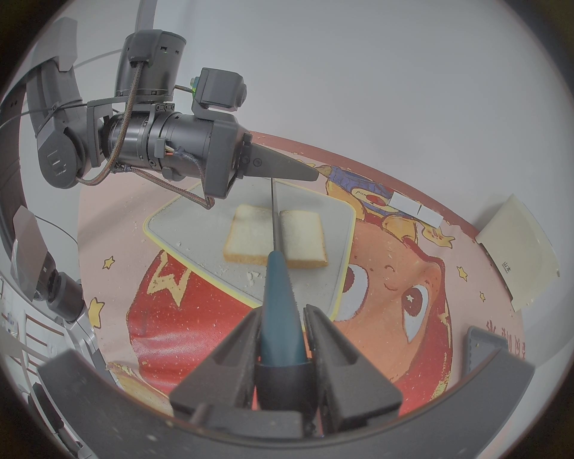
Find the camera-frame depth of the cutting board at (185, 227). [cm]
Maybe 17.4 cm.
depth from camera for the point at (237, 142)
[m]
About 0.089 m.
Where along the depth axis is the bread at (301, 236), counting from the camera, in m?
About 0.172 m.
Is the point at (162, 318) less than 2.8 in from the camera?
no
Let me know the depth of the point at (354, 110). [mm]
Estimated at 329 mm.
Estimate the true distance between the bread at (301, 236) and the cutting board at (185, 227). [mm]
I'd say 144 mm.
